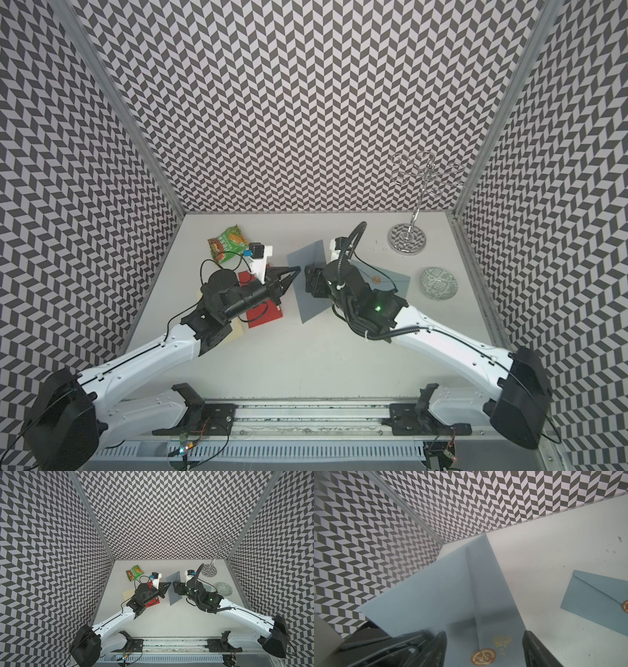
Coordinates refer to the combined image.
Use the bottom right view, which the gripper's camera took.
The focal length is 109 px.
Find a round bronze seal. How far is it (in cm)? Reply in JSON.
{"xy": [483, 656], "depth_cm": 10.8}
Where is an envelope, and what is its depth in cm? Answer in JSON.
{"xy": [433, 593], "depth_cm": 8.1}
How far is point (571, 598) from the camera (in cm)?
27.2
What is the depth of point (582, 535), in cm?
33.1
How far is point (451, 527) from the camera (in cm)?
64.0
